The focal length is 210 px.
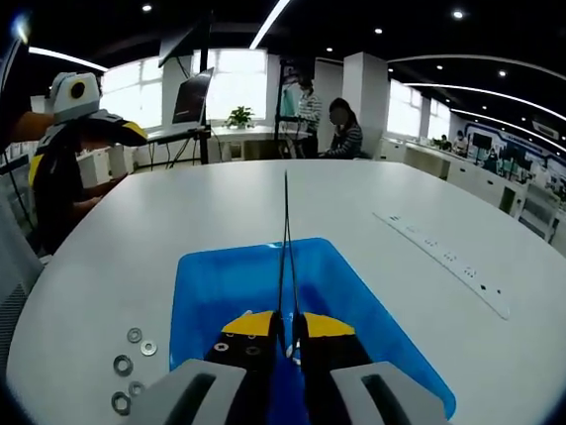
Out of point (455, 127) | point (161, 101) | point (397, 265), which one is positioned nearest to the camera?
point (397, 265)

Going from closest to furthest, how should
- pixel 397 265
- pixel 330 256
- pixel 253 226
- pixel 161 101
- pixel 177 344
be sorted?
pixel 177 344 < pixel 330 256 < pixel 397 265 < pixel 253 226 < pixel 161 101

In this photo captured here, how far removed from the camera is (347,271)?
0.140 meters

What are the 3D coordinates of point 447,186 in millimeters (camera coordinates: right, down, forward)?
(623, -105, 607)

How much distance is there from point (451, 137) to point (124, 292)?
25.576 ft

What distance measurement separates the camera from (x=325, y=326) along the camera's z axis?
88 mm

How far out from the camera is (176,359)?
0.074 m

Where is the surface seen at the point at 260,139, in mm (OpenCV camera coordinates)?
(-232, -754, 2051)

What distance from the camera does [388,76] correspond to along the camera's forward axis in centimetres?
387.9

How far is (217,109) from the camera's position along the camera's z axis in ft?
12.425

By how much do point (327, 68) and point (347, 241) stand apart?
5.012 m

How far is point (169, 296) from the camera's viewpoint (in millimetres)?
167

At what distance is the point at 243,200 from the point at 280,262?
0.757ft

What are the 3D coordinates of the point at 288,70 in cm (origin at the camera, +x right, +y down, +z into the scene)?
(3.8, -130.5, 160.4)

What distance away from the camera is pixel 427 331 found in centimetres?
13.0

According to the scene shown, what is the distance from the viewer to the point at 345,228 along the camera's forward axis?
0.990 ft

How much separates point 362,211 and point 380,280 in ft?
0.595

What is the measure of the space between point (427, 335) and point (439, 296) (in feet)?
0.199

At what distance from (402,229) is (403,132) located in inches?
222.52

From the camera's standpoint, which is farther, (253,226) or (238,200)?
(238,200)

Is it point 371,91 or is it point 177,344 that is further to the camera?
point 371,91

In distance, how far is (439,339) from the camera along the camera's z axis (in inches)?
4.70
